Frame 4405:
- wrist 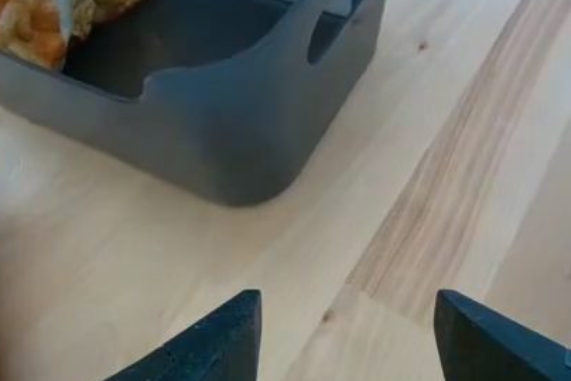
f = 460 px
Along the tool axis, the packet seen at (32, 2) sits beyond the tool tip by 13cm.
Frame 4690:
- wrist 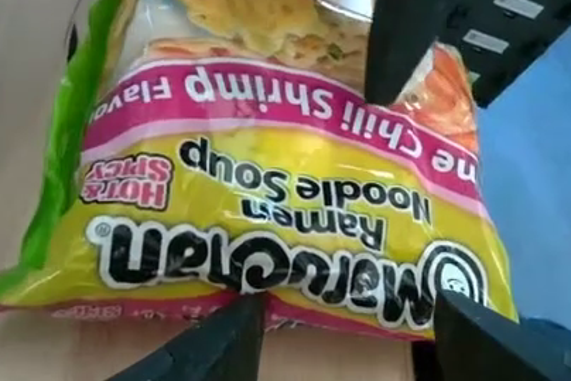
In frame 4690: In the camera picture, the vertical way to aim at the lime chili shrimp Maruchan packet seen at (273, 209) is up.
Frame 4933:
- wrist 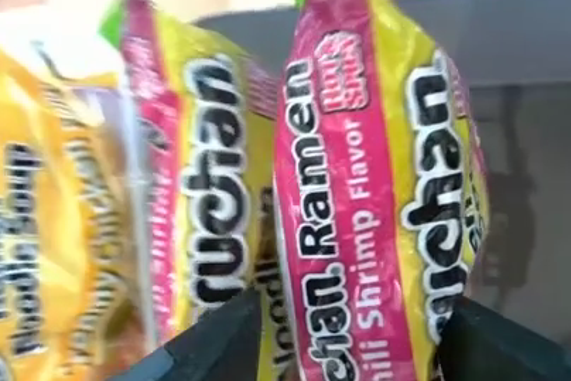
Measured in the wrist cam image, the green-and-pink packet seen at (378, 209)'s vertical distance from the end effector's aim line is 3cm up.
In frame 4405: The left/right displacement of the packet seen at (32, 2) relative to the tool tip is 13cm to the left.
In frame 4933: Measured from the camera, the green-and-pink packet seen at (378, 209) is 9cm away.
